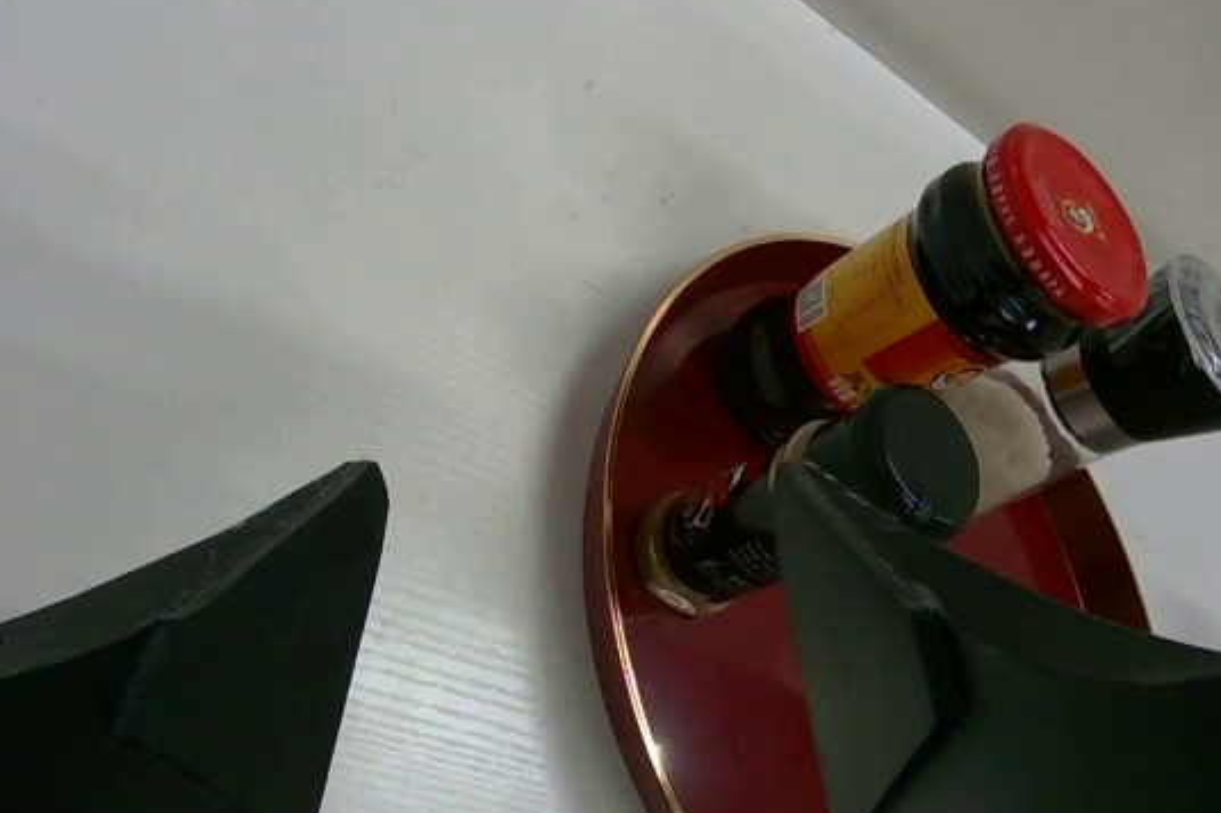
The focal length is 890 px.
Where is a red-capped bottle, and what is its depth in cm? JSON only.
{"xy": [1017, 251], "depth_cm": 24.4}
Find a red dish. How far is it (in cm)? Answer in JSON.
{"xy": [702, 691], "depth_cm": 28.4}
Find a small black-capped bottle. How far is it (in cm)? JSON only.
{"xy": [900, 452], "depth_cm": 21.5}
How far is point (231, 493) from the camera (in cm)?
23.2
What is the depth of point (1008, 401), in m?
0.338
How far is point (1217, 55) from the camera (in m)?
0.532
